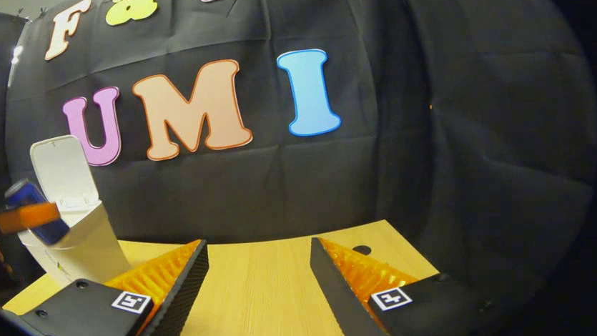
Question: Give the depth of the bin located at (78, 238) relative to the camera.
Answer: 10.1 inches

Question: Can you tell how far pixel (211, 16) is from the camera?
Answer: 22.4 inches

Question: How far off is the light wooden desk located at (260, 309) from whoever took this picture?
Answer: 16.2 inches

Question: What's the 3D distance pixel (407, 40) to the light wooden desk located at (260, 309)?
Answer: 39.3 inches

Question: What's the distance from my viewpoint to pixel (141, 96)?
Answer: 23.2 inches

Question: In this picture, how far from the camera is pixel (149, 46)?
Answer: 21.9 inches

